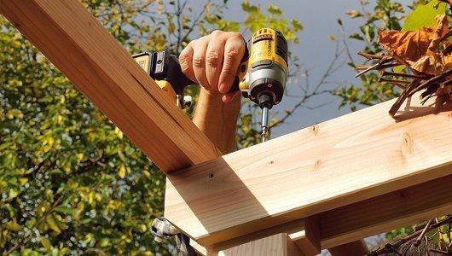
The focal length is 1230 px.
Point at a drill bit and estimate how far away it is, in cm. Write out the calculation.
Location: (264, 123)
Opposite edges: (263, 142), (265, 106)
Span in the image = sqrt((265 - 263)**2 + (142 - 106)**2) = 36 px
Actual span ~ 5.1 cm
Depth = focal length * actual span / span in the image = 1230 * 5.1 / 36 = 174.2 cm
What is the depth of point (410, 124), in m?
1.38
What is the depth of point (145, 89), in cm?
144.4
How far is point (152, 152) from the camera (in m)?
1.48
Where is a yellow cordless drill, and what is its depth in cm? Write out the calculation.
Location: (249, 74)
Opposite edges: (148, 72), (286, 71)
Span in the image = sqrt((286 - 148)**2 + (72 - 71)**2) = 138 px
Actual span ~ 20.4 cm
Depth = focal length * actual span / span in the image = 1230 * 20.4 / 138 = 181.8 cm
